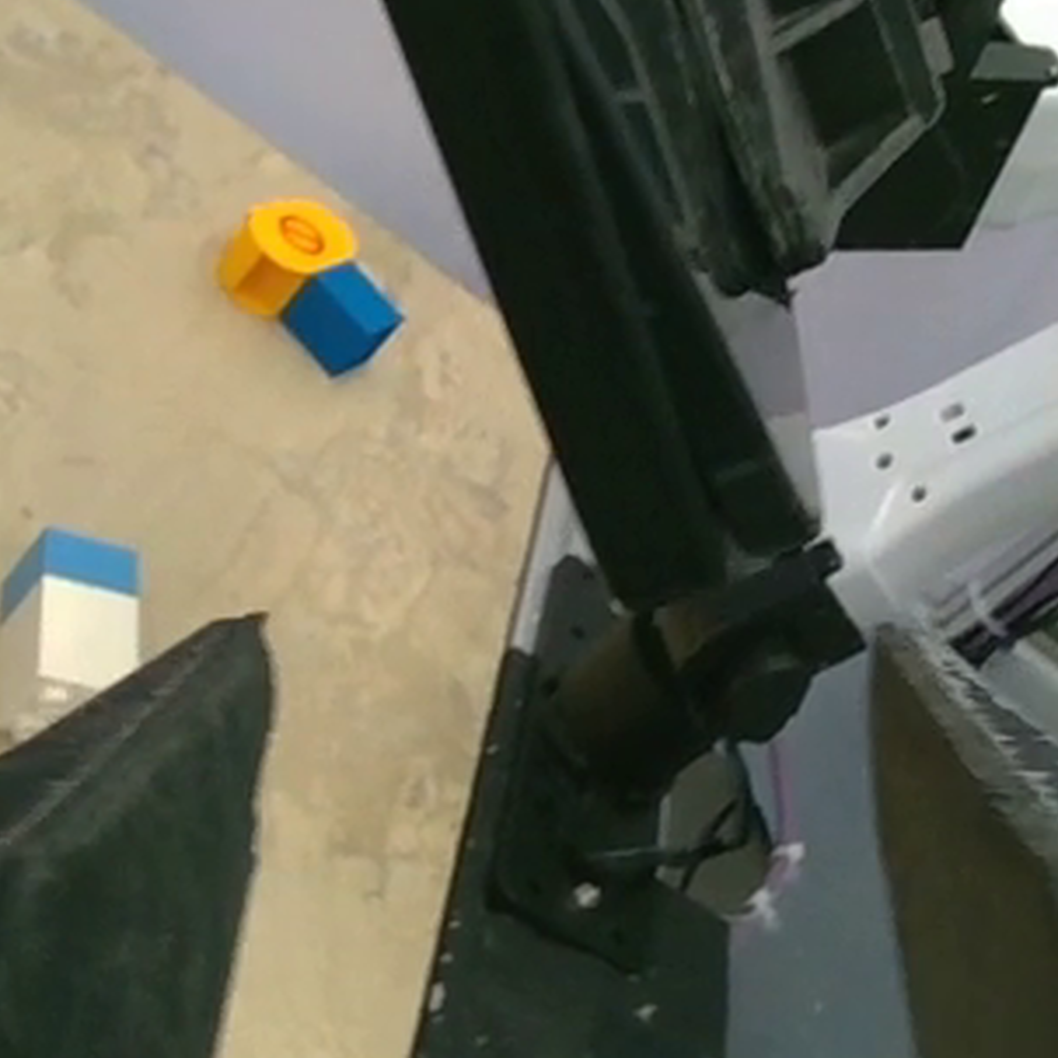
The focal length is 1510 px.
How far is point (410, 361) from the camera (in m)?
0.739
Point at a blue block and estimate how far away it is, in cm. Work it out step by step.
Pixel: (75, 556)
Edges: (8, 577), (135, 553)
Apparent size = √((135 - 8)² + (577 - 553)²) = 129 px
Physical size ≈ 3.9 cm
Distance = focal length × physical size / apparent size = 1510 × 3.9 / 129 = 45.7 cm
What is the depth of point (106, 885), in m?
0.099
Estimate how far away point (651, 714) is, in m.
0.586
